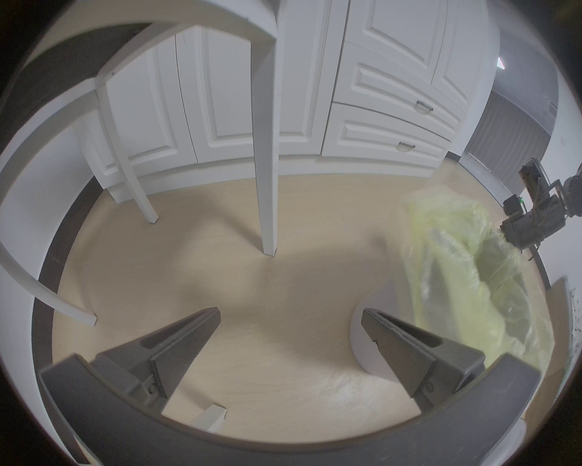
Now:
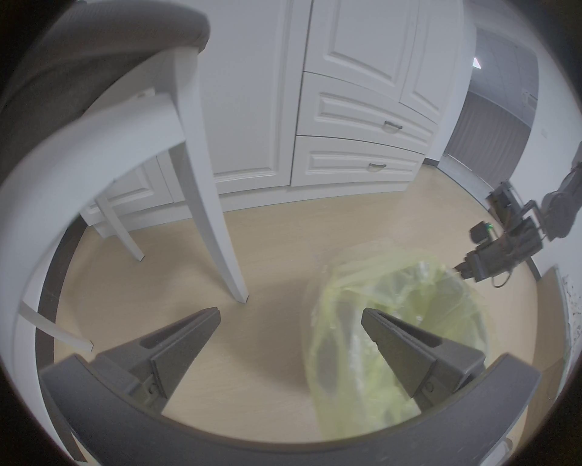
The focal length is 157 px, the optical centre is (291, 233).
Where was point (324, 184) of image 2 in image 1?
[353, 158]
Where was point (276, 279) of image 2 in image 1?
[307, 245]
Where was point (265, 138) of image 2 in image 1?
[301, 101]
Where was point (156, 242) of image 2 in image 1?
[176, 204]
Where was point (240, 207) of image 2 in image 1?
hidden
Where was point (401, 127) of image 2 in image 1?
[432, 109]
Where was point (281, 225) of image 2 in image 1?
[310, 194]
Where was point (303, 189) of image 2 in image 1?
[333, 161]
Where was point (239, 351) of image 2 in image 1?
[265, 319]
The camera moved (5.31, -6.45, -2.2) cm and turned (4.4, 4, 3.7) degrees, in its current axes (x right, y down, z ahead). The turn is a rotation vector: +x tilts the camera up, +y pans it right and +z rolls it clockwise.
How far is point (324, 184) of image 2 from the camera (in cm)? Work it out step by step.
Same point in image 1: (353, 158)
Lens distortion: too large to triangulate
Depth by eye: about 61.0 cm
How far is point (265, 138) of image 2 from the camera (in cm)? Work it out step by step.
Same point in image 1: (301, 101)
Lens distortion: too large to triangulate
Depth by eye: about 40.3 cm
